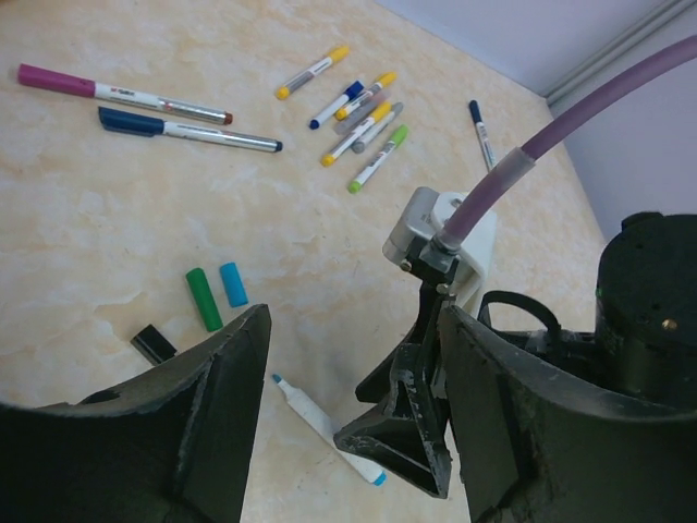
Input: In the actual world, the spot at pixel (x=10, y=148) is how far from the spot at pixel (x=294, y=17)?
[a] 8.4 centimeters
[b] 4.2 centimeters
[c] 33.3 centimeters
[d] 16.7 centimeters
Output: [c] 33.3 centimeters
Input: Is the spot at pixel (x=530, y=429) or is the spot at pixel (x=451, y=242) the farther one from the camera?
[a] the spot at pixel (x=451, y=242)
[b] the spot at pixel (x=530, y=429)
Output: [a] the spot at pixel (x=451, y=242)
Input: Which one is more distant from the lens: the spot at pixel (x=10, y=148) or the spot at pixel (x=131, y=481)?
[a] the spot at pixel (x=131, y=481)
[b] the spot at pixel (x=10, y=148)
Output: [b] the spot at pixel (x=10, y=148)
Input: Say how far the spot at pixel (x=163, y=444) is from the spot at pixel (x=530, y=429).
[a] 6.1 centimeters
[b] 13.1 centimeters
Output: [a] 6.1 centimeters
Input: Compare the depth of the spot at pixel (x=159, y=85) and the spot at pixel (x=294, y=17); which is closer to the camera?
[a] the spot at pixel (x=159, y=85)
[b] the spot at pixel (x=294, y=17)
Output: [a] the spot at pixel (x=159, y=85)
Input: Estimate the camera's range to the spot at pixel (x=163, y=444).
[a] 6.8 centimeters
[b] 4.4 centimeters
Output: [a] 6.8 centimeters
